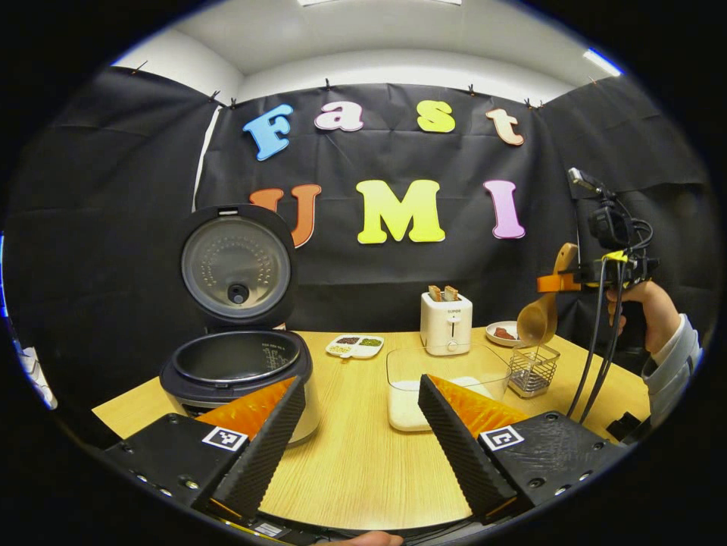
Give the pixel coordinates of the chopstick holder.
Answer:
[532,371]

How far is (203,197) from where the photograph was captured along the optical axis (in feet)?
2.951

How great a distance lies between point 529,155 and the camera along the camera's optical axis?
2.537 feet

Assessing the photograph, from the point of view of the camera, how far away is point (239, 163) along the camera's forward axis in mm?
913

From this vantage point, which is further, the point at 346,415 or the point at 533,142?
the point at 533,142

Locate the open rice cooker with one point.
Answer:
(229, 362)

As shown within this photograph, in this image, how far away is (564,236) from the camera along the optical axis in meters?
0.725

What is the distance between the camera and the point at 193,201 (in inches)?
34.89

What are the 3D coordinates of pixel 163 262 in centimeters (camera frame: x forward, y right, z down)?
(75.2, -83.0, -5.4)

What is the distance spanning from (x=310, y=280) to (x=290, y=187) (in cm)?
44.4

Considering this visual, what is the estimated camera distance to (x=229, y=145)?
0.905m

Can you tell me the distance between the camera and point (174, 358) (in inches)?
9.43

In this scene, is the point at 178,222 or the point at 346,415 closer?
the point at 346,415

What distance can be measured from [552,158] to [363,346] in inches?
47.05

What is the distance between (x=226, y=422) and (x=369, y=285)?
832 millimetres

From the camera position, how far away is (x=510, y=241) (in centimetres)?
83.6

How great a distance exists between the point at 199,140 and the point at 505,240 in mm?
1510

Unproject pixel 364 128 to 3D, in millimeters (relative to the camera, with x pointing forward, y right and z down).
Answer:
(892, 1, -723)

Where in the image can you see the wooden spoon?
(539, 317)

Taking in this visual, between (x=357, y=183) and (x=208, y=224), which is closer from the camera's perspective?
(x=208, y=224)
